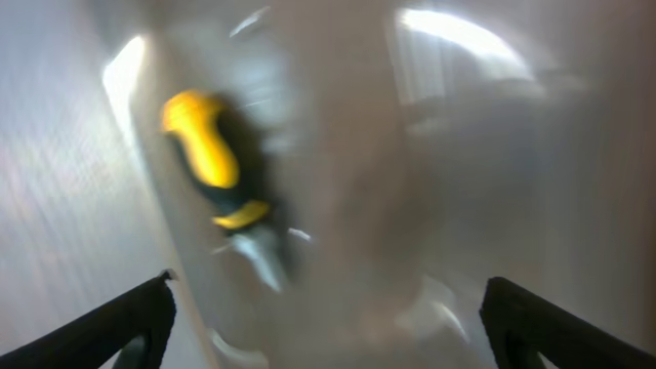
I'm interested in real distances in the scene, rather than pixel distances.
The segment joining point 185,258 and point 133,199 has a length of 1.8 inches.
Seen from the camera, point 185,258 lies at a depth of 7.7 inches.
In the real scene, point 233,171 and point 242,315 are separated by 3.9 inches, point to point.
